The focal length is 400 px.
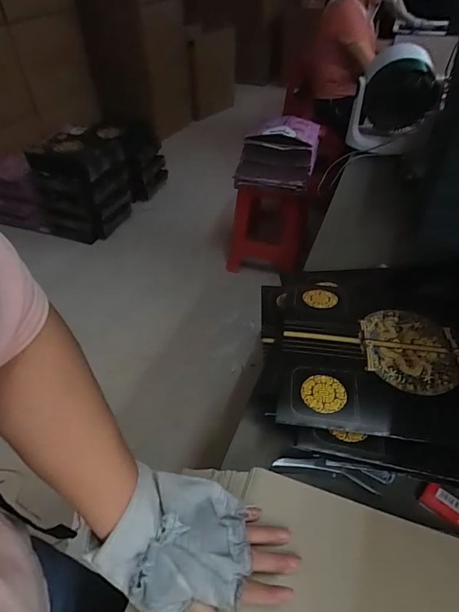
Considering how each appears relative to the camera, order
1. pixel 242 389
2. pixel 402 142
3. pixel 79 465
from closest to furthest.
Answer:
pixel 79 465, pixel 402 142, pixel 242 389

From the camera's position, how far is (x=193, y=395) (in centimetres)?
166.0

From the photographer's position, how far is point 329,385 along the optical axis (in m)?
0.506

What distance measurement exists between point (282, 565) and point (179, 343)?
1.385m

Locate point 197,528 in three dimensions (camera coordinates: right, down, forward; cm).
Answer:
(-3.0, 20.9, 37.9)

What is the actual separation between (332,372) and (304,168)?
1437 millimetres

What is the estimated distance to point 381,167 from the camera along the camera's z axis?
4.191 ft

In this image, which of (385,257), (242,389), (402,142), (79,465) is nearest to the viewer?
(79,465)

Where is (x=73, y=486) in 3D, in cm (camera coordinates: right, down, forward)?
(-13.1, 15.3, 34.1)

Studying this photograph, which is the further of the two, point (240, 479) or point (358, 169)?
point (358, 169)

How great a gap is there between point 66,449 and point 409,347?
45.2cm

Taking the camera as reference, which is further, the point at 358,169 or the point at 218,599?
the point at 358,169

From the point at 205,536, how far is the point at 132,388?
1344 mm

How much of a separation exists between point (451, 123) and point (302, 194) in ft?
3.582

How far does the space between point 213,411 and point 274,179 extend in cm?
106.2

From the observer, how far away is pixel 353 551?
0.451m

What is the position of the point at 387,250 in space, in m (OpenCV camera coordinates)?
(0.386, -0.136, 0.986)

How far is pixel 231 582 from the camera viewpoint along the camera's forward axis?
0.358m

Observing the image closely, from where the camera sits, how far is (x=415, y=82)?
122.7 cm

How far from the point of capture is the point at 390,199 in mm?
1103

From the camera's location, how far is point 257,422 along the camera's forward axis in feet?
1.836

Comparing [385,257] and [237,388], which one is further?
[237,388]

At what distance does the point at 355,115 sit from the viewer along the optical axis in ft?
4.526
